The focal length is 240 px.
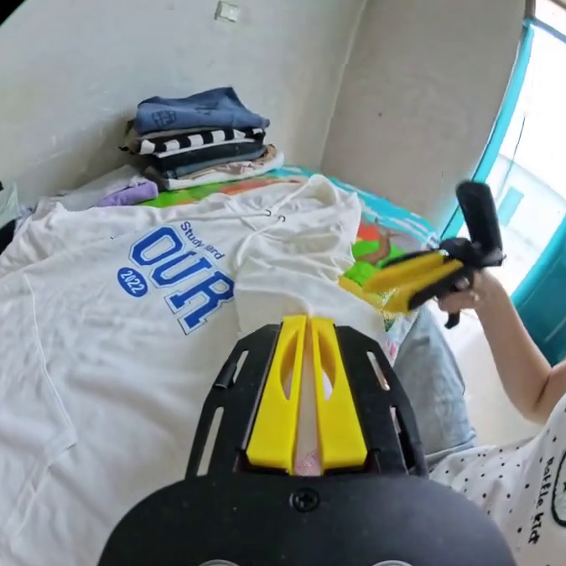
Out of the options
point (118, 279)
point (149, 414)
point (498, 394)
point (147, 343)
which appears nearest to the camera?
point (149, 414)

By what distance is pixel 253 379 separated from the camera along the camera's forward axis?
0.082 m

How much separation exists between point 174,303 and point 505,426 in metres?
1.967

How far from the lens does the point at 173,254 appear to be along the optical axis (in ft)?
1.428

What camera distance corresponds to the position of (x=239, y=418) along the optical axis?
6.8cm

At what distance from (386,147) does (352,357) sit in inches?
80.39

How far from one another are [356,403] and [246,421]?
3.7cm

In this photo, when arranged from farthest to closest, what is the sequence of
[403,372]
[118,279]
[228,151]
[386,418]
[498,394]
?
[498,394], [228,151], [403,372], [118,279], [386,418]

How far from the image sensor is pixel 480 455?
0.844 feet

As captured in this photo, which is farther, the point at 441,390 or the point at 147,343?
the point at 441,390

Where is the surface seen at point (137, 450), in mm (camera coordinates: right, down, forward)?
(-162, 169, 185)

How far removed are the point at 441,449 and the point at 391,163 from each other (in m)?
1.916

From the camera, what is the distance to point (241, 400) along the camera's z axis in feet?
0.243

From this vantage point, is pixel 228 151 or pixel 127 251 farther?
pixel 228 151

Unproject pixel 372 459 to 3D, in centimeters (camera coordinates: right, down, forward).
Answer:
(2.5, 5.0, 5.1)

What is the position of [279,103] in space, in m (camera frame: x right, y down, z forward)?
(-0.057, -1.211, 1.360)

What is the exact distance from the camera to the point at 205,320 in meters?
0.327

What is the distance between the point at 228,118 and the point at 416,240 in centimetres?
76.6

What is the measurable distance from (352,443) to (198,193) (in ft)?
2.750

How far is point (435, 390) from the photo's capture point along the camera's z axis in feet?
1.494

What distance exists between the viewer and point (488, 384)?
3.834 ft

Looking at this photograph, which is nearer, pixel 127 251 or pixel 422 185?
pixel 127 251

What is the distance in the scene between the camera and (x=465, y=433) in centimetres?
37.0
